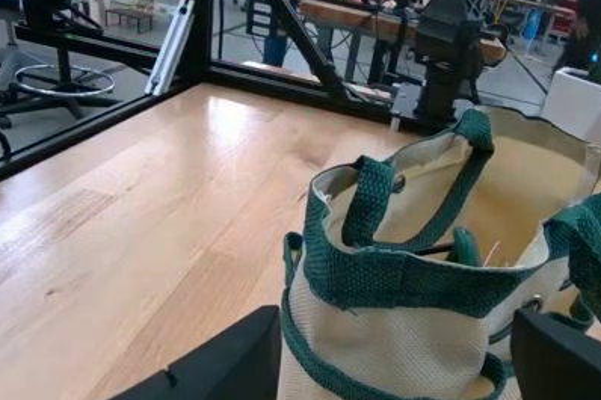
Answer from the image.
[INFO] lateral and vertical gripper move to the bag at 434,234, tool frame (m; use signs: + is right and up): [+0.03, -0.03]
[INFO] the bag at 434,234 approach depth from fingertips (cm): 15
